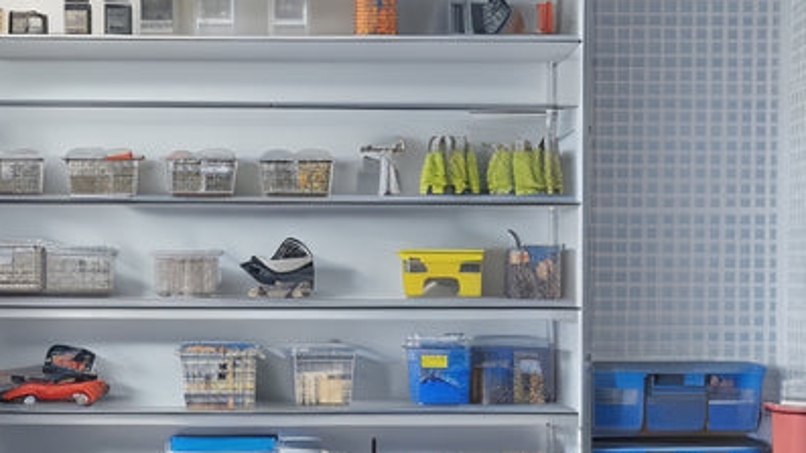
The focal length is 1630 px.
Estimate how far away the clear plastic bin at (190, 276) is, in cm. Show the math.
Edge pixels: (151, 273), (220, 273)
True span: about 37.7 cm
Apparent span = 220 - 151 = 69 px
Distance from the camera = focal length * true span / apparent span = 1630 * 37.7 / 69 = 890.6 cm
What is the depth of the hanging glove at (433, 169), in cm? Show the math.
Edge pixels: (433, 136), (433, 195)
True span: about 31.8 cm
Apparent span = 195 - 136 = 59 px
Distance from the camera = focal length * true span / apparent span = 1630 * 31.8 / 59 = 878.5 cm
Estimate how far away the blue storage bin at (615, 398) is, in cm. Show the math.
Edge pixels: (620, 364), (620, 432)
True span: about 37.0 cm
Apparent span = 432 - 364 = 68 px
Distance from the camera = focal length * true span / apparent span = 1630 * 37.0 / 68 = 886.9 cm
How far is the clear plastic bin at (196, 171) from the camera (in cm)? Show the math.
Edge pixels: (165, 173), (236, 173)
True span: about 38.8 cm
Apparent span = 236 - 165 = 71 px
Distance from the camera = focal length * true span / apparent span = 1630 * 38.8 / 71 = 890.8 cm
